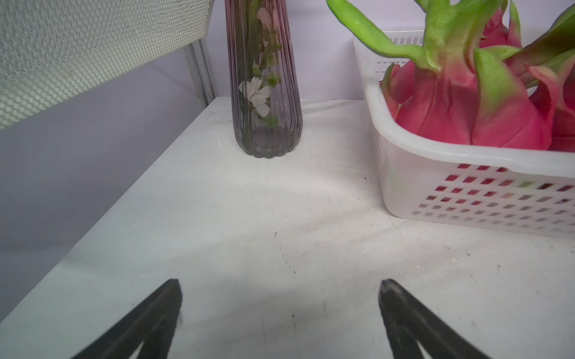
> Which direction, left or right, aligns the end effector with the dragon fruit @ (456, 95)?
right
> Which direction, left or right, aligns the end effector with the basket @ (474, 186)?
right
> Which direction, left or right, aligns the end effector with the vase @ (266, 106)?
left
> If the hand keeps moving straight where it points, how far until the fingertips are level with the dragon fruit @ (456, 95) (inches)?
3.6 inches
